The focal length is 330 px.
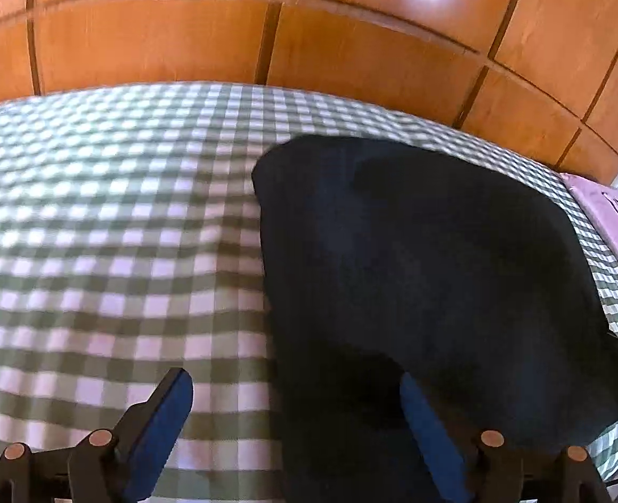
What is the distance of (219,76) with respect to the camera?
17.77 inches

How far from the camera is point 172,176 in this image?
0.26 metres

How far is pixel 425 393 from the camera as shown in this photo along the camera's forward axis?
0.10 meters

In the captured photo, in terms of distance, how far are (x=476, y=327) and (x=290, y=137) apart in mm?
265

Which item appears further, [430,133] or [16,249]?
[430,133]

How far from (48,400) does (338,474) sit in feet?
0.48

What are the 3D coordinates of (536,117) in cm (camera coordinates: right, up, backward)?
(51.8, 31.6, -57.2)

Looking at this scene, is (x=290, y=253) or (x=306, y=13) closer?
(x=290, y=253)

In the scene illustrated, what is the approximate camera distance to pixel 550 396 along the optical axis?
0.14 meters

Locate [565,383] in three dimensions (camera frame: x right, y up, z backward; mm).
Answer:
(166, -80, -150)

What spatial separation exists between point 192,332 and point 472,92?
637 millimetres

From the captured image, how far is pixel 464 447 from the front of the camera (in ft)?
0.22

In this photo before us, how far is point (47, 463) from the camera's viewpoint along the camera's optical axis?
48 mm

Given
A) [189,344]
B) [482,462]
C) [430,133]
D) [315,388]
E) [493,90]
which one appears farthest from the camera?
[493,90]

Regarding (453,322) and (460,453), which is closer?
(460,453)

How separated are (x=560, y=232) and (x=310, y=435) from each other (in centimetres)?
25.2

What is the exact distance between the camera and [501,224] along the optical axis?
0.21 metres

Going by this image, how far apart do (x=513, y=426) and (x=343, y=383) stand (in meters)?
0.10

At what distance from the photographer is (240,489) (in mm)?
116

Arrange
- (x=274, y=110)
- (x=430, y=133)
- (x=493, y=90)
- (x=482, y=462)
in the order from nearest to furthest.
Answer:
(x=482, y=462)
(x=274, y=110)
(x=430, y=133)
(x=493, y=90)

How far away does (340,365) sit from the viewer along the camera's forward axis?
13.9cm

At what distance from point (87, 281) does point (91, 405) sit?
81 mm

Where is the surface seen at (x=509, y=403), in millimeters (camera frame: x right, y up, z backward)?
(110, -80, -141)
